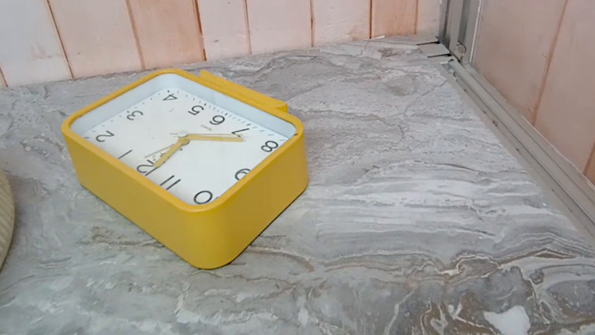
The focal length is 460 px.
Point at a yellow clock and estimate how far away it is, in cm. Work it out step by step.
Pixel: (189, 149)
Edges: (135, 223), (236, 84)
Size in pixels = √((236 - 135)² + (223 - 84)²) = 172 px
True size ≈ 11.4 cm
Distance = focal length · true size / size in pixels = 460 · 11.4 / 172 = 30.5 cm
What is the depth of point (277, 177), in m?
0.276
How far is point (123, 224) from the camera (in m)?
0.291
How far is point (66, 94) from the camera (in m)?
0.427
